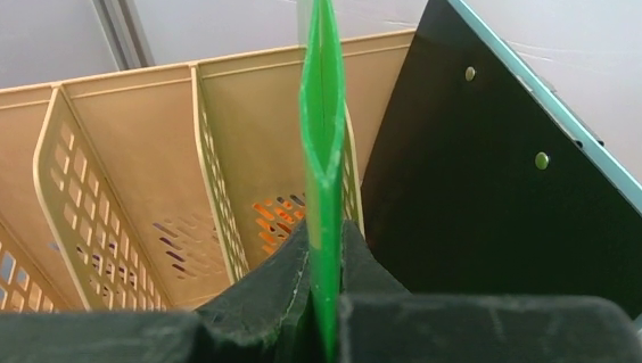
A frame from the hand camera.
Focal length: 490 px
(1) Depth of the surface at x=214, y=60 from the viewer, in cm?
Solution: About 30.4 cm
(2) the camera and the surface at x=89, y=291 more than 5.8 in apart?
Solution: Yes
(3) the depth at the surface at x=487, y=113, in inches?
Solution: About 9.6 in
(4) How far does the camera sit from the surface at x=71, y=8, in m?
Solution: About 0.530 m
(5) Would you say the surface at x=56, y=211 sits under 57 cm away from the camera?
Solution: Yes
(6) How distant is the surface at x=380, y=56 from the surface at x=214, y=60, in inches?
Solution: About 4.4 in
